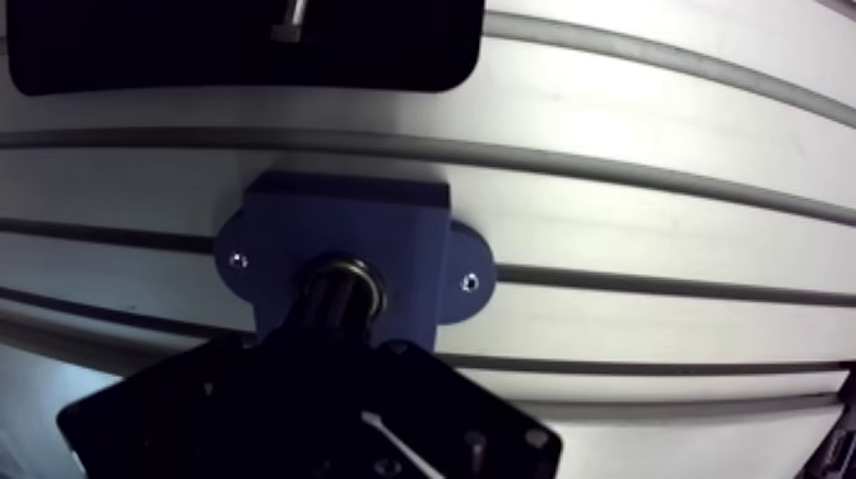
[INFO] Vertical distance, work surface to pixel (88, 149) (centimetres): 0.0
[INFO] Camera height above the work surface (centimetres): 17.8
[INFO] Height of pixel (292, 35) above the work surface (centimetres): 2.0
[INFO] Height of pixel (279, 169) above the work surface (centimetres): 0.0
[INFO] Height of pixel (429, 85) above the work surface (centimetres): 1.7
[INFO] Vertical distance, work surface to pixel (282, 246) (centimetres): 2.4
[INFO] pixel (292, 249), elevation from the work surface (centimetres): 2.4
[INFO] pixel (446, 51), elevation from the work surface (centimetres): 1.6
